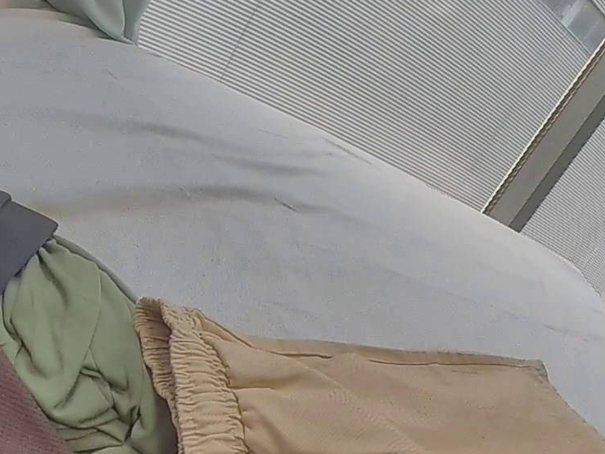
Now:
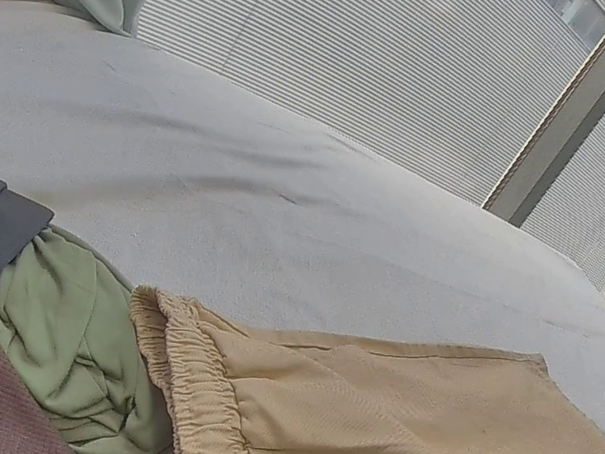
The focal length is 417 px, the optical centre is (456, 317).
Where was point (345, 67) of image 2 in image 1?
[345, 73]
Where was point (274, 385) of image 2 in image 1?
[276, 395]
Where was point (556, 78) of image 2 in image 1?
[556, 83]
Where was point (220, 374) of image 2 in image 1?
[223, 384]
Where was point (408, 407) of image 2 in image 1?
[408, 415]
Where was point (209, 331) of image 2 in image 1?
[212, 341]
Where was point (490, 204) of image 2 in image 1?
[490, 209]
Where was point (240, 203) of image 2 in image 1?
[241, 212]
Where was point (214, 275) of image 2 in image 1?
[216, 284]
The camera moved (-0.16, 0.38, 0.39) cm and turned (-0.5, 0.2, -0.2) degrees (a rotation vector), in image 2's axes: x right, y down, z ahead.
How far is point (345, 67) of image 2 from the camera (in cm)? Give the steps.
In image 1: (345, 73)
Lens distortion: too large to triangulate
Estimated depth: about 101.2 cm
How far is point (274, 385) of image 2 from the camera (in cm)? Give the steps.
In image 1: (276, 395)
Lens distortion: too large to triangulate
Estimated depth: about 19.2 cm
